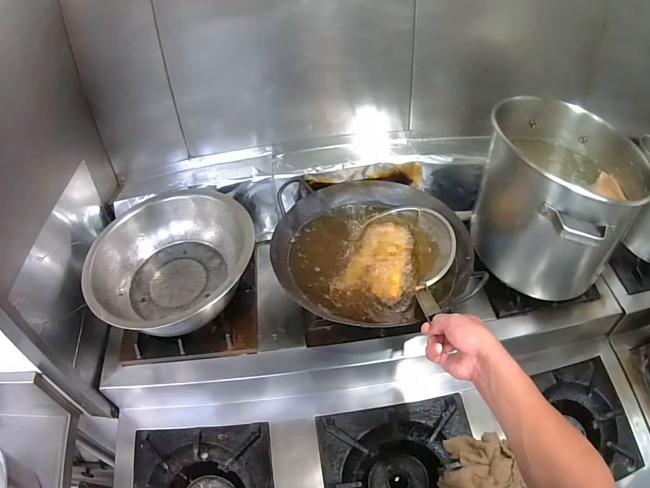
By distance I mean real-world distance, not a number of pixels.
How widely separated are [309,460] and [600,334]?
0.788 m

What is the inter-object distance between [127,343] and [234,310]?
0.245m

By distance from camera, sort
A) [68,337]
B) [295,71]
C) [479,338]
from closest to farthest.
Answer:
1. [479,338]
2. [68,337]
3. [295,71]

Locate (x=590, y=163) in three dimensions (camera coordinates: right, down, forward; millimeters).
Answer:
(623, -208, 765)

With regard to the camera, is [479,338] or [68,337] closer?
[479,338]

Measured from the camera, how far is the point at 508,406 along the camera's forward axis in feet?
1.303

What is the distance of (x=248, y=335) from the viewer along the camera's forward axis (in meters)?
0.752

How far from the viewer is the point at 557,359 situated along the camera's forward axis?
79.9 centimetres

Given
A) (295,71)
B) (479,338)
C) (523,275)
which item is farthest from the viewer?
(295,71)

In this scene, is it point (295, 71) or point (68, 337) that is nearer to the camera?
point (68, 337)

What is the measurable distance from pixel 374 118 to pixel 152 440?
0.908 meters

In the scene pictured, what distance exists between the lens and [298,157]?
0.958 meters

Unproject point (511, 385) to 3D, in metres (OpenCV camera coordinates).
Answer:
(0.221, 0.163, 0.407)

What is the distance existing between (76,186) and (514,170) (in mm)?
899

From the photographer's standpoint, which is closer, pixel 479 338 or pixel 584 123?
pixel 479 338

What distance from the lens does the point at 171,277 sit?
30.80 inches

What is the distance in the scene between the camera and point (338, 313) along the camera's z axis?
693mm

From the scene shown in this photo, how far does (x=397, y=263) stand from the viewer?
0.774 metres

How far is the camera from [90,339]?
28.28 inches

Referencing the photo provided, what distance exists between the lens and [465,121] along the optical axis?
1007 millimetres

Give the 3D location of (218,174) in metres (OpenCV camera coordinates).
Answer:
(-0.258, -0.173, 0.928)

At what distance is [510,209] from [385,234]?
0.268 metres

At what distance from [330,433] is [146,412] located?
45.7 centimetres
